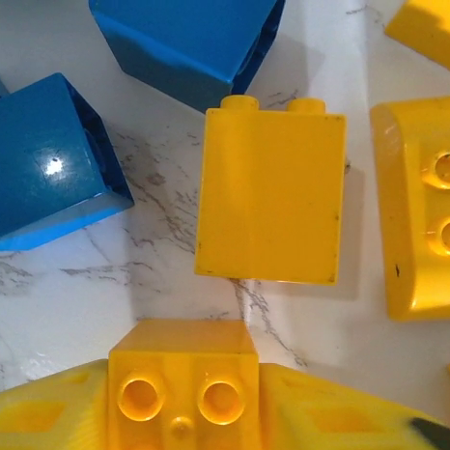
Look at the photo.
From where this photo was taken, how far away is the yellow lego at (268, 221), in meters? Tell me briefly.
The camera sees the yellow lego at (268, 221) at a depth of 0.084 m.
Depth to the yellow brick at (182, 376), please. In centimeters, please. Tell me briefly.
In this image, the depth of the yellow brick at (182, 376) is roughly 7.8 cm.
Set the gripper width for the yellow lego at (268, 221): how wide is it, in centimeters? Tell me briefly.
For the yellow lego at (268, 221), the width is 3.1 cm.
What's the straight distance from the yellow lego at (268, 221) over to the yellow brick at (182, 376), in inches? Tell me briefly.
The yellow lego at (268, 221) and the yellow brick at (182, 376) are 1.5 in apart.
